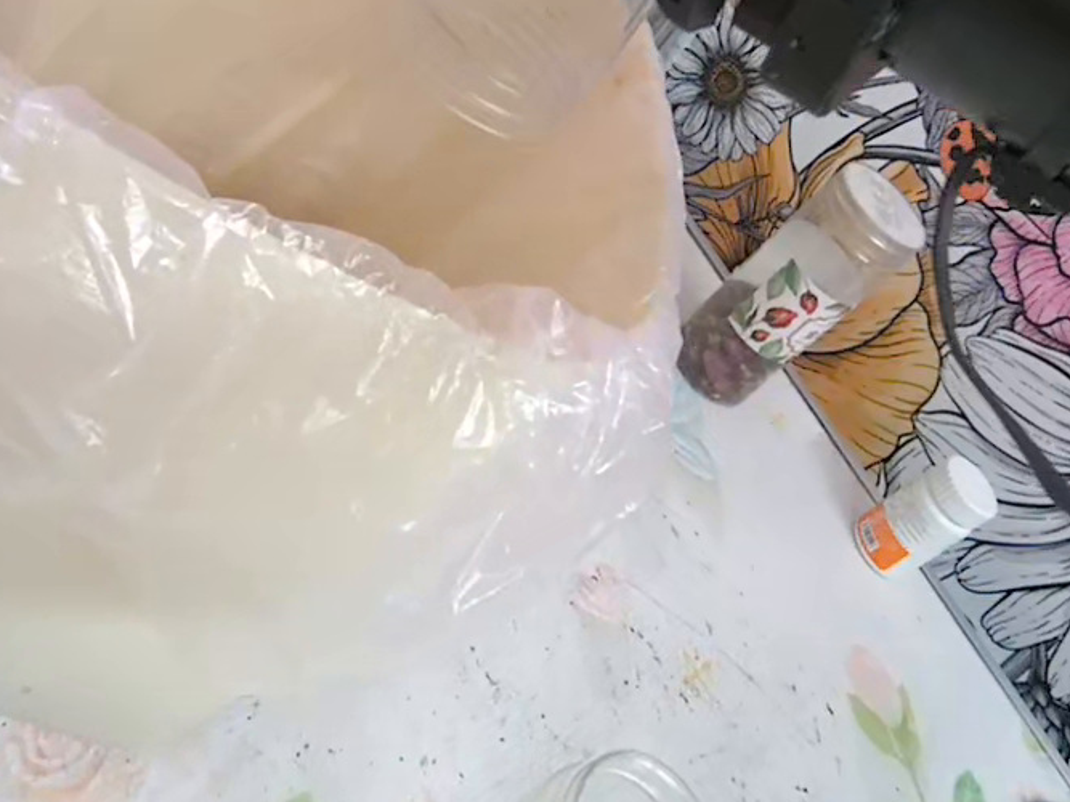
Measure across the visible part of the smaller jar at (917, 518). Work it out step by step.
True span ≈ 9.1 cm
Edge pixels: (863, 552), (986, 477)
Span in pixels = √((986 − 863)² + (552 − 477)²) = 144 px
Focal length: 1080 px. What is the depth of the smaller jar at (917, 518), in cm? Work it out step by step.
Depth = focal length × true span ÷ span in pixels = 1080 × 9.1 ÷ 144 = 68.2 cm
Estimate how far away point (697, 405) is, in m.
0.720
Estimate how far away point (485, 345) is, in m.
0.220
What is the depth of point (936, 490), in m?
0.685
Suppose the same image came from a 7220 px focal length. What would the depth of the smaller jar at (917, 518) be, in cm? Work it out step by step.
Depth = focal length × true span ÷ span in pixels = 7220 × 9.1 ÷ 144 = 456.3 cm
